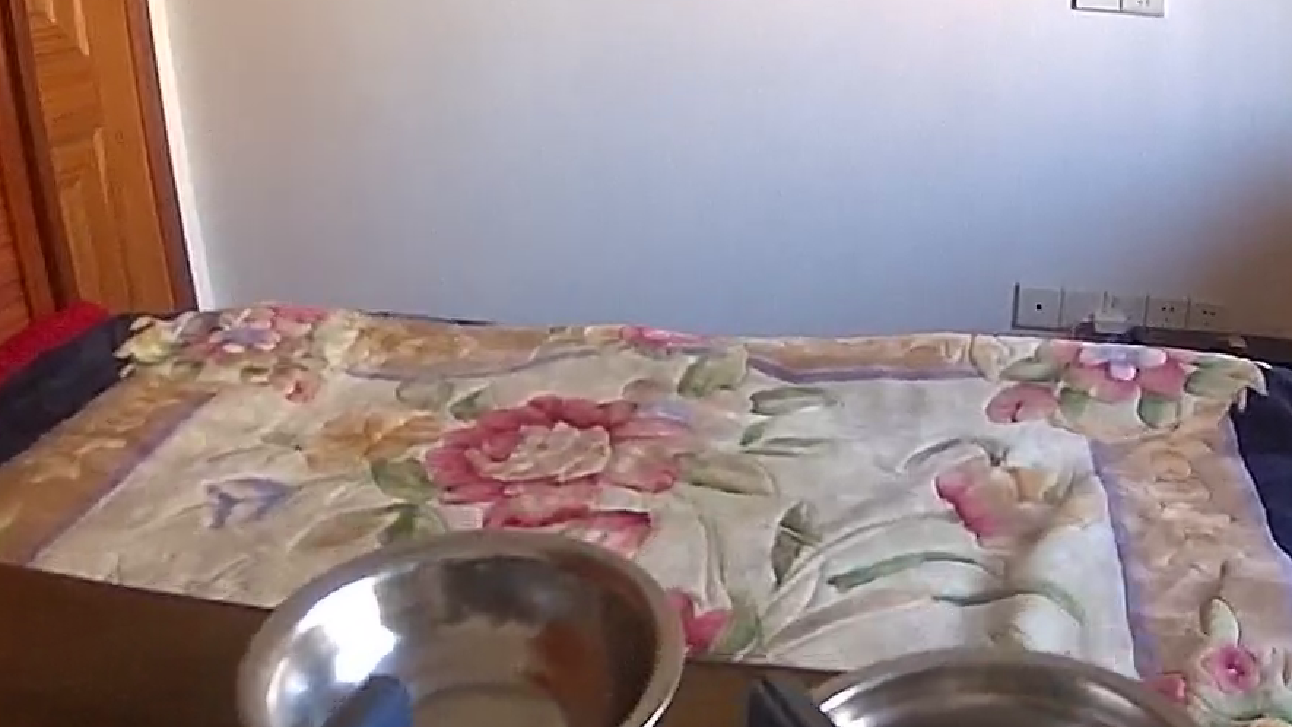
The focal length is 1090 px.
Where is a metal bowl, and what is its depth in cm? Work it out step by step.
Pixel: (535, 657)
Opposite edges: (242, 717), (680, 634)
Size in the image = √((680 − 242)² + (717 − 634)²) = 446 px
Physical size ≈ 12.8 cm
Depth = focal length × physical size / size in the image = 1090 × 12.8 / 446 = 31.3 cm
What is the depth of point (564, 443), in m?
1.126
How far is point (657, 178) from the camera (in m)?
2.010
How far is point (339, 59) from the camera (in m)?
2.087
